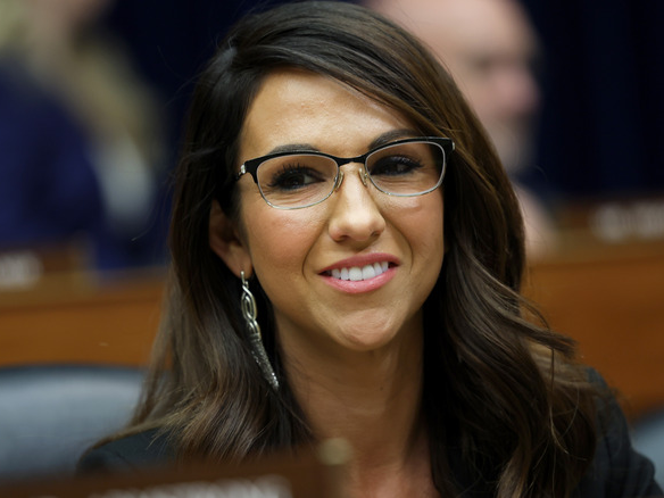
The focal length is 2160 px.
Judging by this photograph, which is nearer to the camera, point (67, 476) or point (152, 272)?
point (67, 476)

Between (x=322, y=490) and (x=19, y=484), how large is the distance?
19 cm

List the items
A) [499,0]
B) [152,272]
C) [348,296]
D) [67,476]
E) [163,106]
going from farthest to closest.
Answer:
[163,106] → [499,0] → [152,272] → [348,296] → [67,476]

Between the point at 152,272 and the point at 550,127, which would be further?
the point at 550,127

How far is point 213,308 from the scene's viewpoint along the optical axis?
2951 millimetres

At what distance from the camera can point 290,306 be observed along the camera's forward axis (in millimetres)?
2648

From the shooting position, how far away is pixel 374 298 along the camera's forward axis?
2523 millimetres

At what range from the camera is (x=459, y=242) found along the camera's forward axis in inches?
113

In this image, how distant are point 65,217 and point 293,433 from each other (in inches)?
150

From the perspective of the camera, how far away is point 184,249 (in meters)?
2.93

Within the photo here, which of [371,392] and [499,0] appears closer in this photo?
[371,392]

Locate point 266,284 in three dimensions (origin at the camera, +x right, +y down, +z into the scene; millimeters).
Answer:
(-82, 45, 2700)

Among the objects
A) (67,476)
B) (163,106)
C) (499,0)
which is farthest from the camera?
(163,106)

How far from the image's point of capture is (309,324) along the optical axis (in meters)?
2.63

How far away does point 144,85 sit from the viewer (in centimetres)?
774

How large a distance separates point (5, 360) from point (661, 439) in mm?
2192

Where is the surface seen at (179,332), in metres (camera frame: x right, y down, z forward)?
(-0.21, 0.12, 3.00)

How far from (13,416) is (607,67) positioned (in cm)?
601

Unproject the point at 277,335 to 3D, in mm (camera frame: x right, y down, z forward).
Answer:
(-73, 118, 2937)

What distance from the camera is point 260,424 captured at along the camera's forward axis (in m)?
2.73

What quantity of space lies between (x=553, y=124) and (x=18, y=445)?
19.9 ft

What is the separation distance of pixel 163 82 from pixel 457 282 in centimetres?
530

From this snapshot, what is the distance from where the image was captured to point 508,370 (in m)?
2.84
